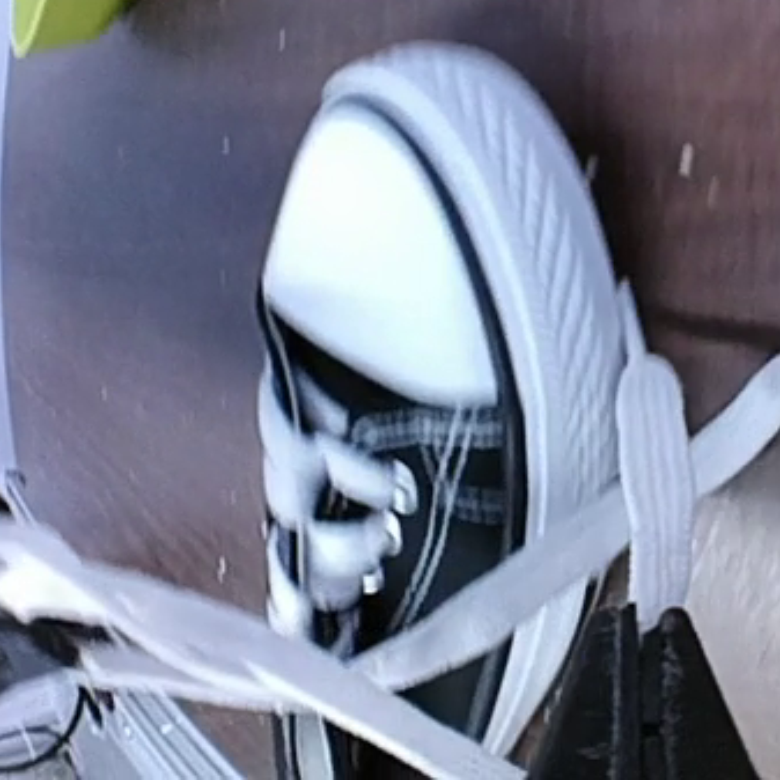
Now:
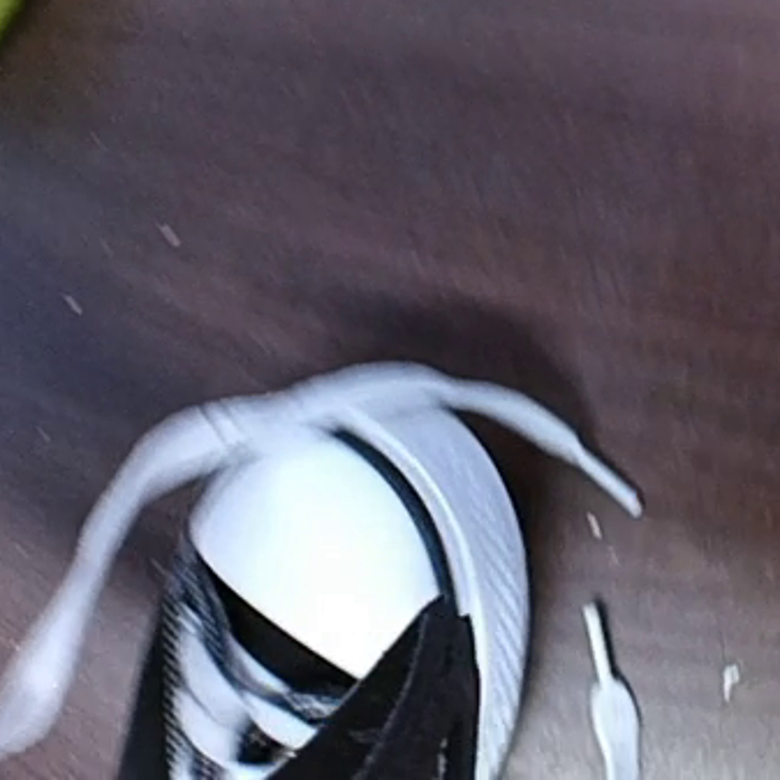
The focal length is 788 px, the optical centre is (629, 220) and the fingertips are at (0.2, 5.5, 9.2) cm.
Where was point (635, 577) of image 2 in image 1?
[746, 216]
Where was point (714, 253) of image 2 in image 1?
out of view
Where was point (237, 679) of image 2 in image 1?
[305, 422]
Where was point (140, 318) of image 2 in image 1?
[268, 126]
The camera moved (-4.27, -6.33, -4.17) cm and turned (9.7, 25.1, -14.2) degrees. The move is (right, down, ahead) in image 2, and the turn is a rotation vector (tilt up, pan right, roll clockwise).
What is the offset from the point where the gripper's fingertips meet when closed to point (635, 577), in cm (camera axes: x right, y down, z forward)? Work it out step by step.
Match in image 1: (746, 216)
Lens distortion: significant, but it mostly cancels in the depth
Corrected for the turn = (746, 216) rotated by (-9.7, -25.1, 14.2) degrees = (375, 339)
Parallax in x = 375 − 635 = -260 px
Pixels from centre = 375 − 629 = -254 px
Depth = (focal length × move right − pixels from centre × move ahead) ÷ parallax = (788 × (-4.27) − (-254) × (-4.17)) ÷ (-260) = (-3364.76 − 1059.18) ÷ (-260) = -4423.94 ÷ (-260) = 17.0 cm
Right of the camera ≈ 0.1 cm
Down from the camera ≈ 8.3 cm
Offset = (right, down, depth) − fingertips = (0.1, 8.3, 17.0) − (0.2, 5.5, 9.2) = (-0.1, 2.8, 7.8) cm
Between the fingers? no
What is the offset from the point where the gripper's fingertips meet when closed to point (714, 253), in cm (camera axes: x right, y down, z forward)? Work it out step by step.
Match in image 1: out of view, so can't triangulate
Depth by eye ≈ 18.5 cm
Right of the camera = (x − centre x) × depth ÷ focal length = (714 − 629) × 18.5 ÷ 788 = 2.0 cm
Down from the camera = (y − centre y) × depth ÷ focal length = (253 − 220) × 18.5 ÷ 788 = 0.8 cm
Offset = (right, down, depth) − fingertips = (2.0, 0.8, 18.5) − (0.2, 5.5, 9.2) = (1.8, -4.7, 9.3) cm
Between the fingers? no
